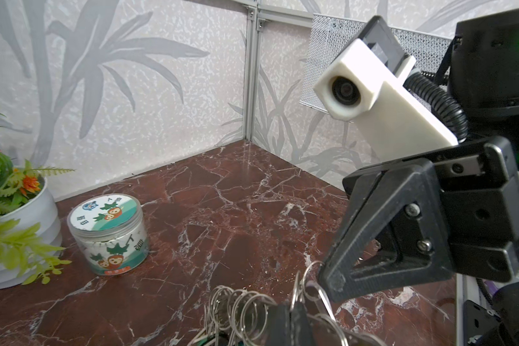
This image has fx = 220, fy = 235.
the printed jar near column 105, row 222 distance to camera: 30 cm.
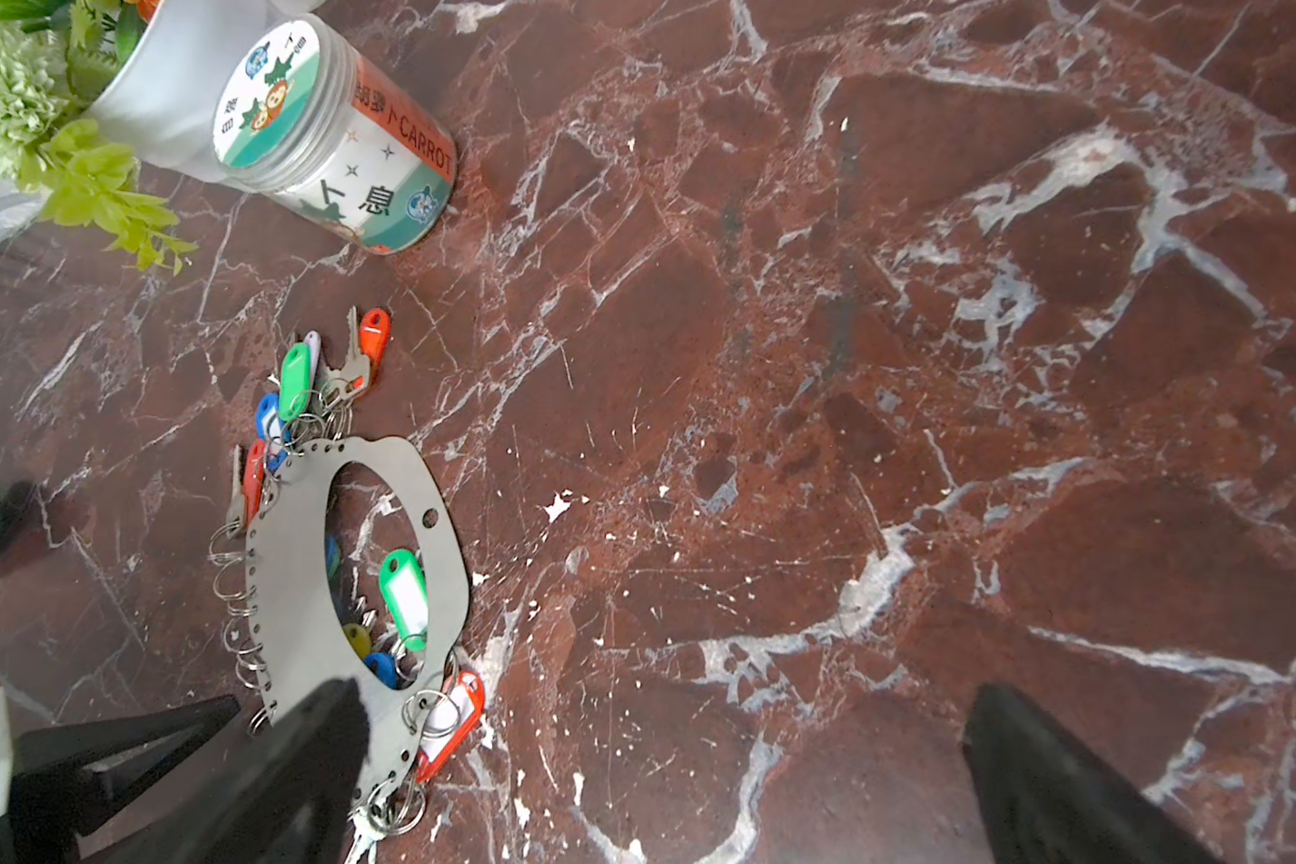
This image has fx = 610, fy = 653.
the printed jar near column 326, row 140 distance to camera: 29 cm.
